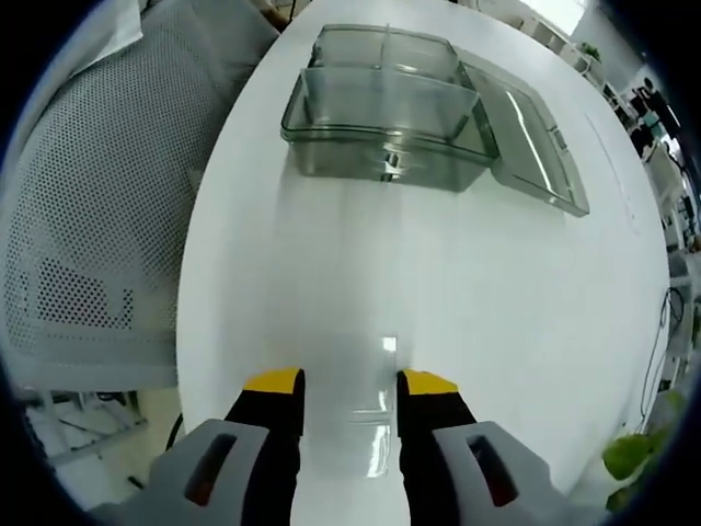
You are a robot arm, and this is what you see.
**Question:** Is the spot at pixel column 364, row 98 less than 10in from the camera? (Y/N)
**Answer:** Y

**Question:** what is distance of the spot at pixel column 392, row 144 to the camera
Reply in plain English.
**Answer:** The spot at pixel column 392, row 144 has a depth from the camera of 3.8in.

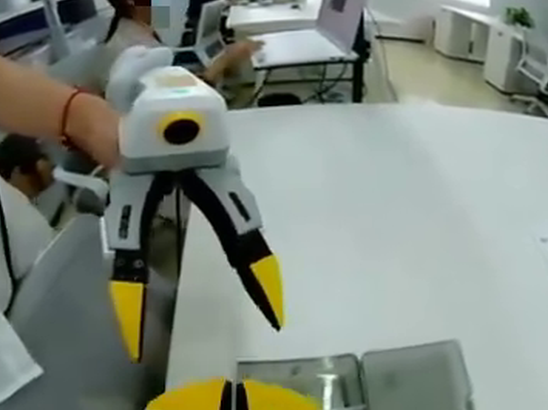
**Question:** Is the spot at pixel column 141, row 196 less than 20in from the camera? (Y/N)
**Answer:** Y

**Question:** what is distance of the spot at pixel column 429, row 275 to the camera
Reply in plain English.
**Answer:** The spot at pixel column 429, row 275 has a depth from the camera of 15.2in.

